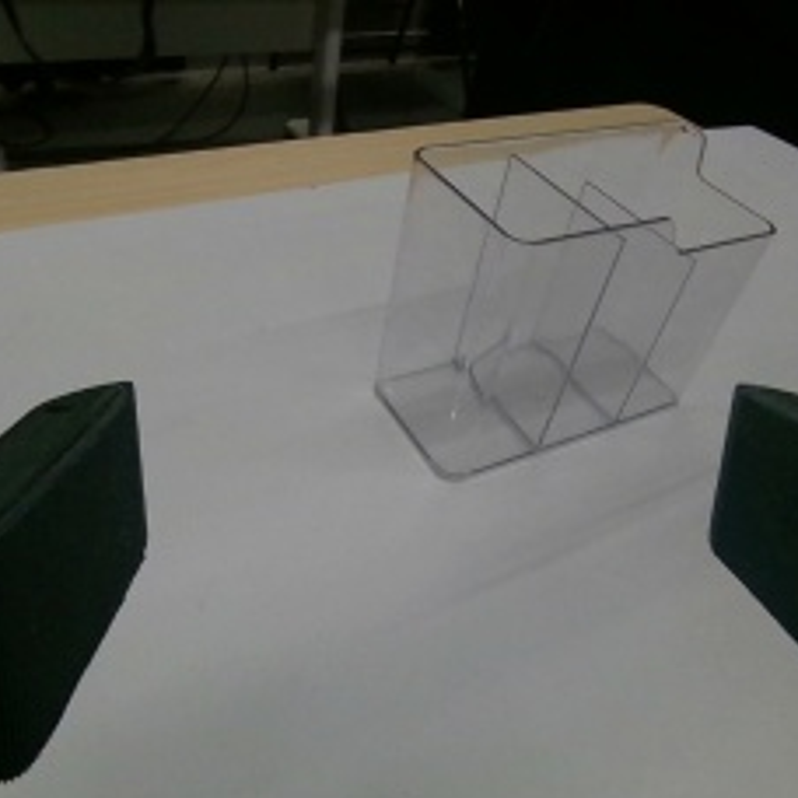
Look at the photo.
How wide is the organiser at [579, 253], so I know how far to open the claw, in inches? 5.4 inches
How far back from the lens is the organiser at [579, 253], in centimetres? 22.4 centimetres
